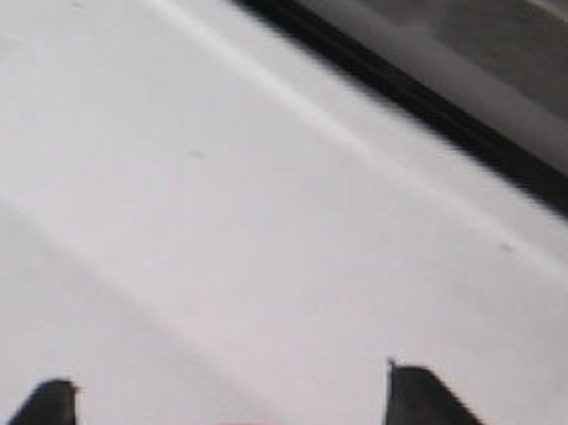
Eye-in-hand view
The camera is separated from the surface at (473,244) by 36 cm.
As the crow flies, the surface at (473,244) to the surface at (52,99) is 17 cm.
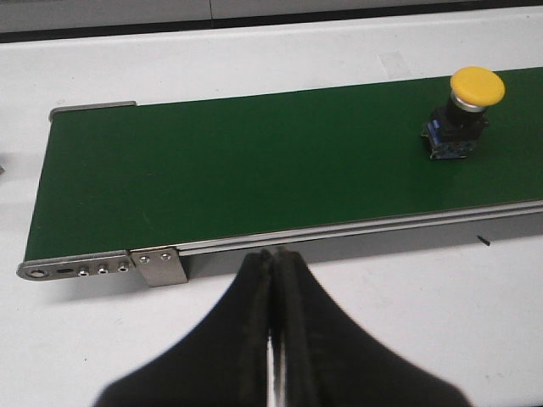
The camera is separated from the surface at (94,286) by 37 cm.
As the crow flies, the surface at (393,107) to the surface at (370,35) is 21 cm.
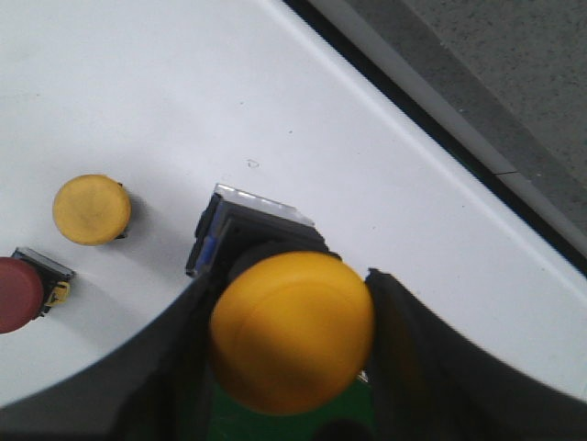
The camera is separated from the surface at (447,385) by 7 cm.
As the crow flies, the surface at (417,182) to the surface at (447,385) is 33 cm.
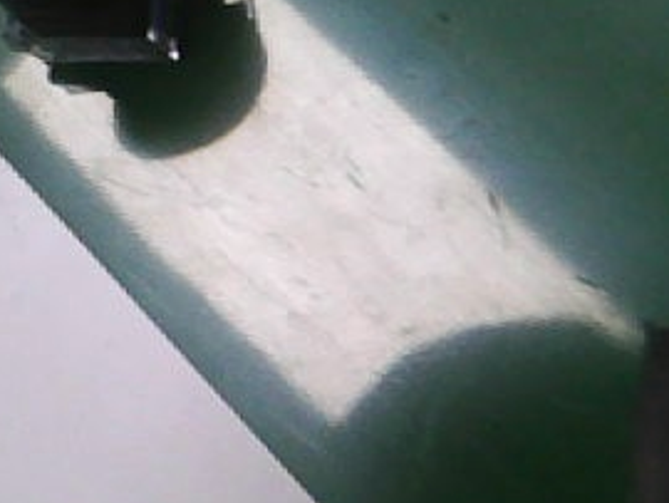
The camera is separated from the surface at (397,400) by 24 cm.
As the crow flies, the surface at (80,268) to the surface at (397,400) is 12 cm.
